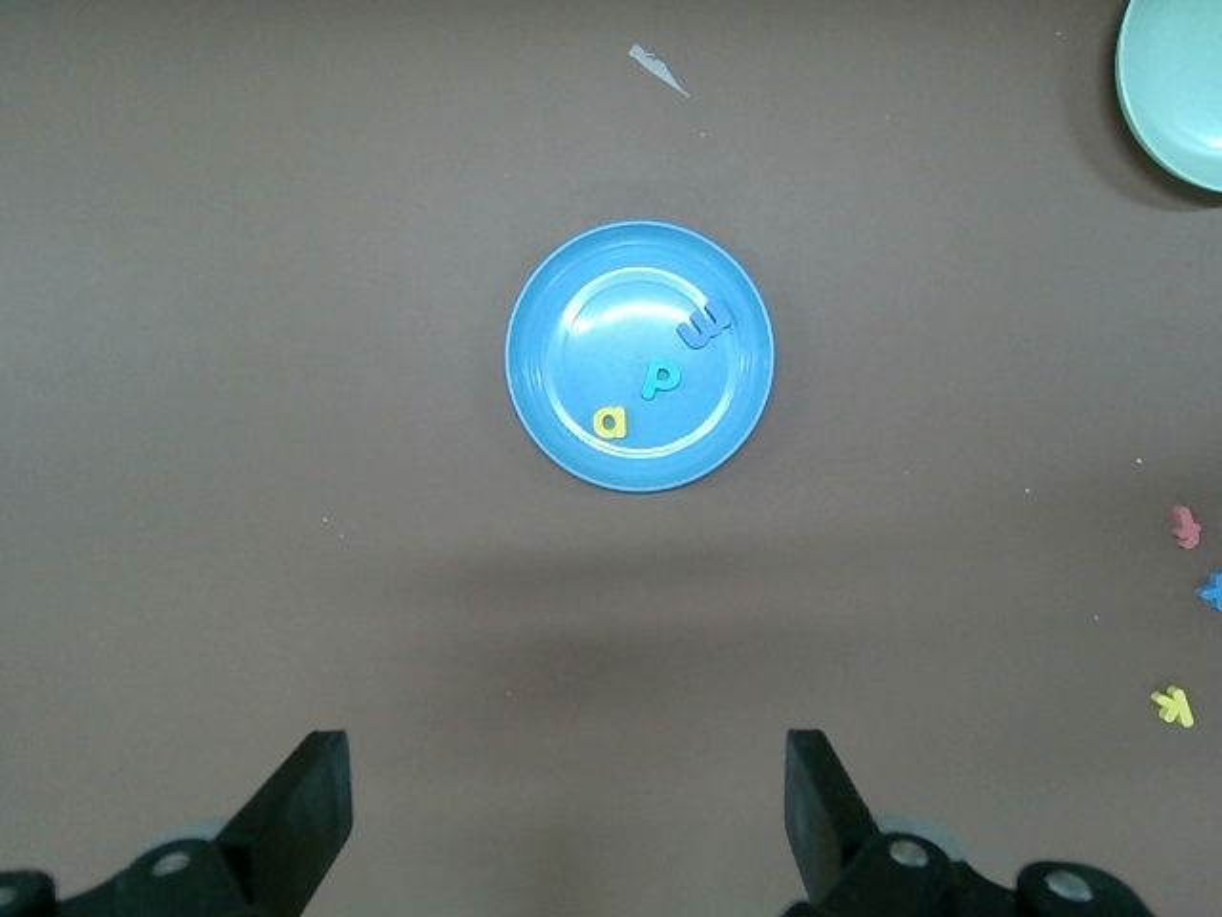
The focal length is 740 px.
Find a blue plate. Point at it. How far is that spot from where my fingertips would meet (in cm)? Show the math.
Where the fingertips would meet: pixel (570, 746), depth ~ 16.4 cm
Blue plate: pixel (638, 344), depth ~ 56.1 cm
Ahead = object depth - fingertip depth = 56.1 - 16.4 = 39.7 cm
Right of the fingertips ~ 2.7 cm
Down from the fingertips ~ -15.4 cm
Total distance = sqrt(ahead**2 + right**2 + down**2) = sqrt(39.7**2 + 2.7**2 + (-15.4)**2) = 42.7 cm
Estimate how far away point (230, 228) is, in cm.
55.9
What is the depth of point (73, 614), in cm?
59.6
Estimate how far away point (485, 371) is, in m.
0.570
